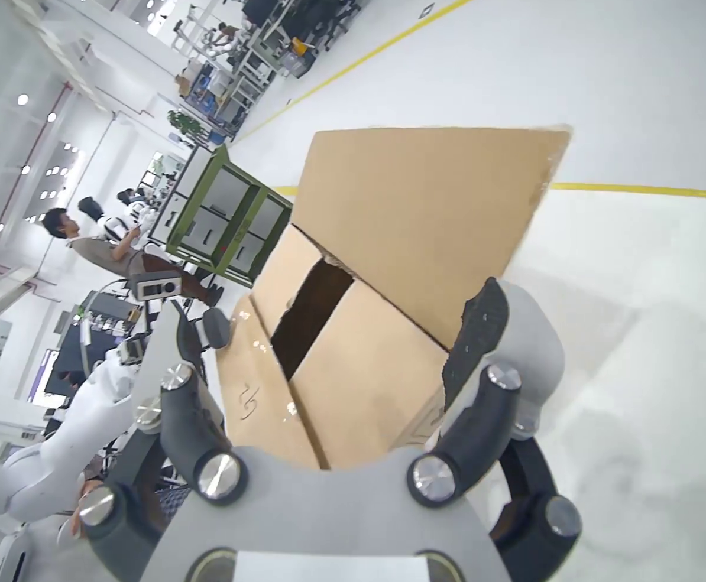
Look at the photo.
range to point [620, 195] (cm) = 25.3
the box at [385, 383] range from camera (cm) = 18.8
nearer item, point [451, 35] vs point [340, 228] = point [340, 228]
